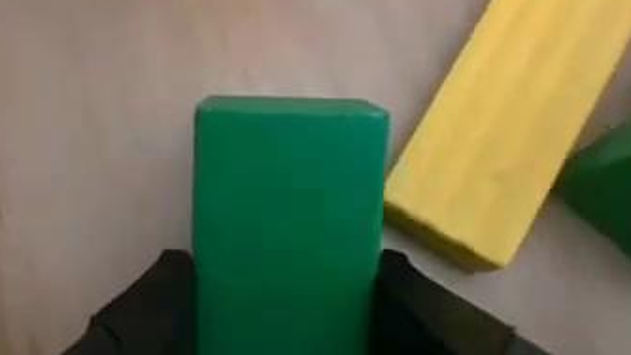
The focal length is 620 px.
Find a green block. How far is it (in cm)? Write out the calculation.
Pixel: (288, 270)
Endpoints: (196, 275), (372, 282)
Size in pixels = sqrt((372 - 196)^2 + (282 - 275)^2) = 176 px
Physical size: about 2.7 cm
Depth = focal length * physical size / size in pixels = 620 * 2.7 / 176 = 9.5 cm
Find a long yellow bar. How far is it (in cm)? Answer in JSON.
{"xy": [533, 61], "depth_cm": 10.3}
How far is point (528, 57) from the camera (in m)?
0.103
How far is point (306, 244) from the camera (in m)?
0.092
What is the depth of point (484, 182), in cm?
9.9
